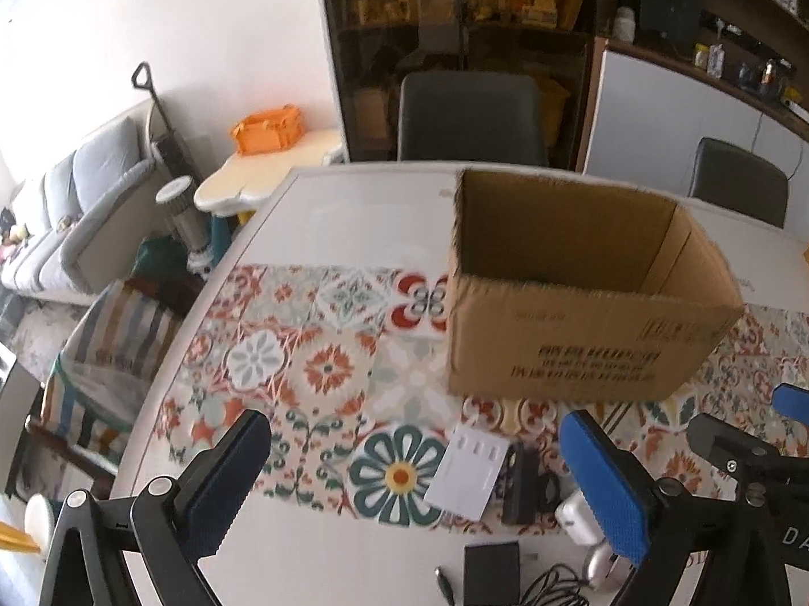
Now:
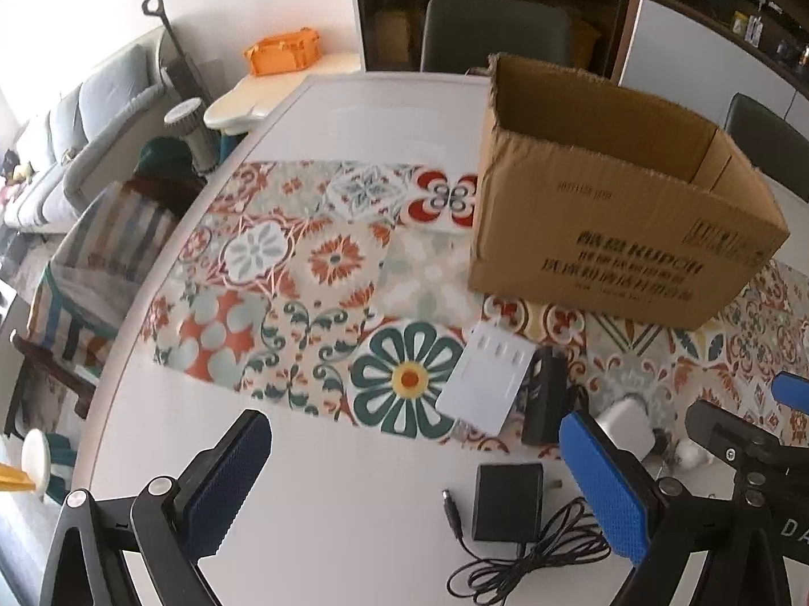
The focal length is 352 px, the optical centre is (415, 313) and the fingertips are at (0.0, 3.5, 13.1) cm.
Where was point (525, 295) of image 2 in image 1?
[500, 394]
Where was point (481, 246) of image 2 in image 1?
[455, 361]
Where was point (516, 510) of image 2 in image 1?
[499, 580]
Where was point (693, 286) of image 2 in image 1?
[655, 369]
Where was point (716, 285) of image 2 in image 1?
[677, 363]
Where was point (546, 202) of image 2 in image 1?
[506, 329]
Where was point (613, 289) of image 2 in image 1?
[578, 382]
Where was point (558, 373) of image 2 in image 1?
[529, 465]
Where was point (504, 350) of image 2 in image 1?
[481, 447]
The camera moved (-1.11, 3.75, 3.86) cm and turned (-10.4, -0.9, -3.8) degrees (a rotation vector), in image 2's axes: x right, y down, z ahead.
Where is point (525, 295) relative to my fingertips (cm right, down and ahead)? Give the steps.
In image 1: (500, 394)
Lens distortion: too large to triangulate
Depth ≈ 27.5 cm
Right of the camera ≈ 8.9 cm
Down from the camera ≈ -1.4 cm
From the fingertips = (right, down, depth) - fingertips = (8.9, -1.4, 27.5) - (0.0, 3.5, 13.1) = (8.9, -4.9, 14.4) cm
Between the fingers? no
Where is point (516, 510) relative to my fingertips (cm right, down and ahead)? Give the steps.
In image 1: (499, 580)
Lens distortion: noticeable, but triangulation still works here
With the camera's turn undone = (499, 580) rotated by (10.4, 0.9, 3.8) degrees = (481, 496)
Shift in x = 481 - 516 = -35 px
Pixels from centre = 481 - 415 = 66 px
Depth = (focal length · move right - pixels from centre · move ahead) / shift = (352 · (-1.11) - 66 · 3.86) / (-35) = (-390.72 - 254.76) / (-35) = -645.48 / (-35) = 18.4 cm
Right of the camera ≈ 6.2 cm
Down from the camera ≈ 12.0 cm
From the fingertips = (right, down, depth) - fingertips = (6.2, 12.0, 18.4) - (0.0, 3.5, 13.1) = (6.2, 8.5, 5.3) cm
Between the fingers? no
